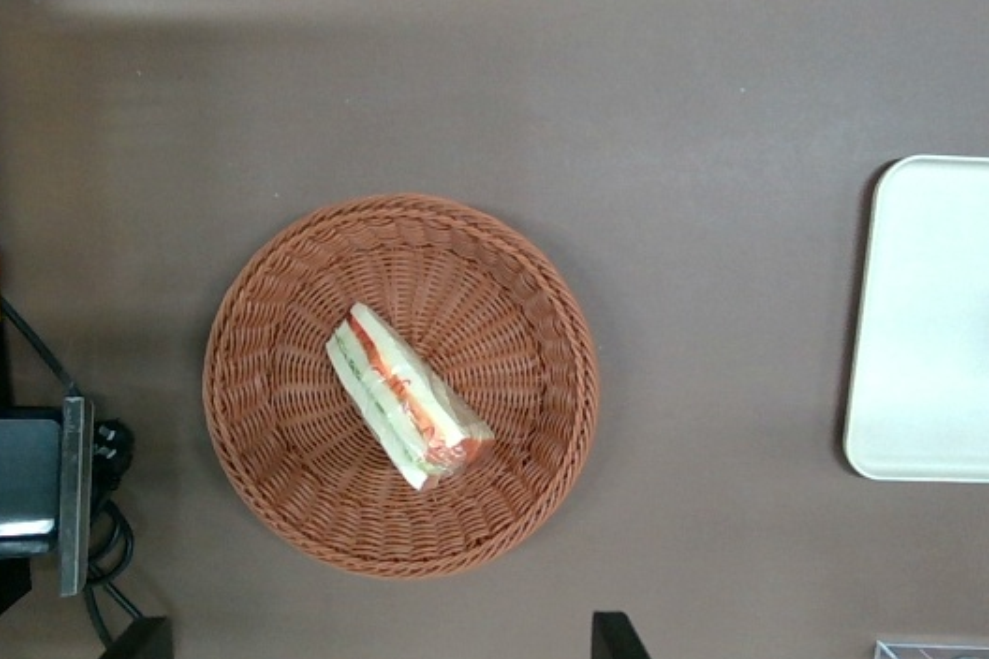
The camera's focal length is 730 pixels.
[request] If the round reddish-brown wicker basket near (287, 422) were knocked straight sideways toward the closer of the photo's left and right edges, which edge would it head for, right or left?
[reply] Left
[request] Suppose I mirror this picture across its horizontal axis. Would the round reddish-brown wicker basket near (287, 422) then appear on the left or right?
[reply] Left
